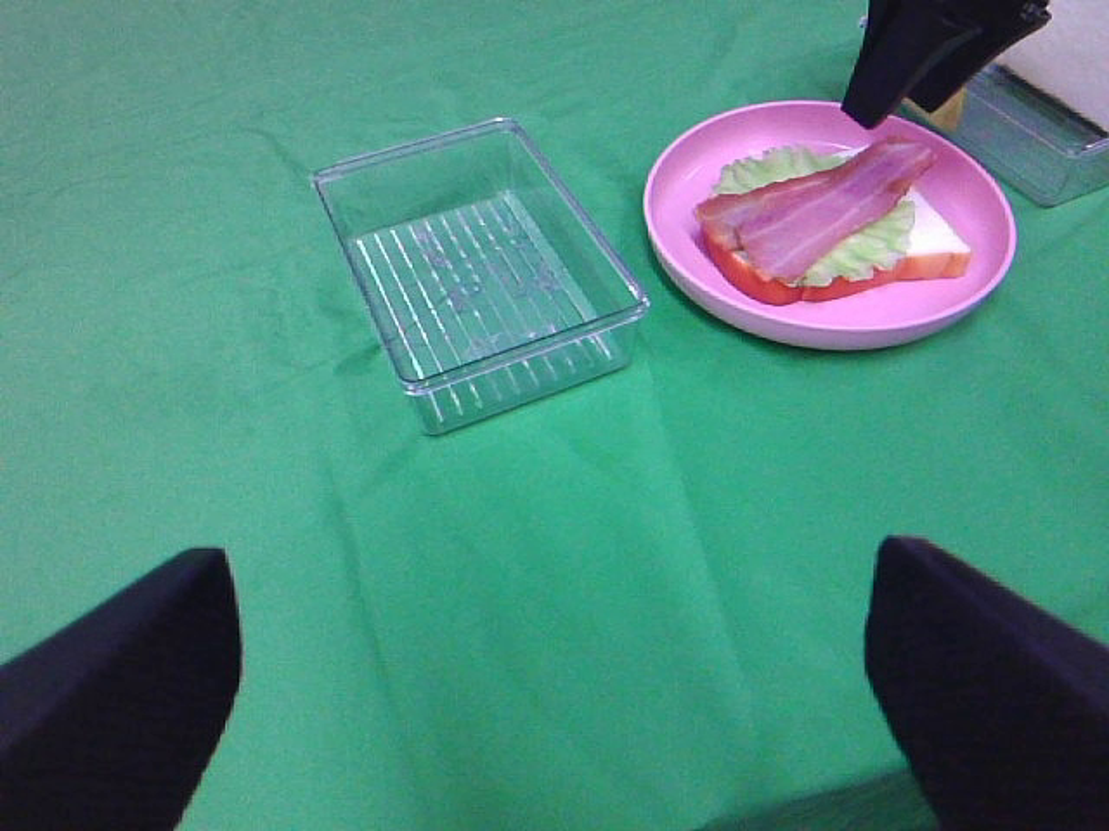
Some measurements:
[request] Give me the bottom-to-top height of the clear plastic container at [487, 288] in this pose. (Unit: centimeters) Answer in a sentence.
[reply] It's 4.9 cm tall.
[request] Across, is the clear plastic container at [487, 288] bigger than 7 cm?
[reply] Yes
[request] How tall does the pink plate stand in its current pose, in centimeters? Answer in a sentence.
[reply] It's 3.0 cm tall.
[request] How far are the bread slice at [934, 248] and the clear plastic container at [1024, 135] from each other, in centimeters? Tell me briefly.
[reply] Estimated: 13.4 cm.
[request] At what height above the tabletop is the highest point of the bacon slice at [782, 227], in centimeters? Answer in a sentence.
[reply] Its top is 3.8 cm up.
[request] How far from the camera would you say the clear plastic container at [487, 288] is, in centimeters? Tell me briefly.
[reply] Maybe 51.1 cm.
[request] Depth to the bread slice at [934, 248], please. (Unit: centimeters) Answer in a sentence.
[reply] The camera is 48.7 cm from the bread slice at [934, 248].
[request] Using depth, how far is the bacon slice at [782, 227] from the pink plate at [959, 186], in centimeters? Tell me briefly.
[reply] Around 12.3 cm.
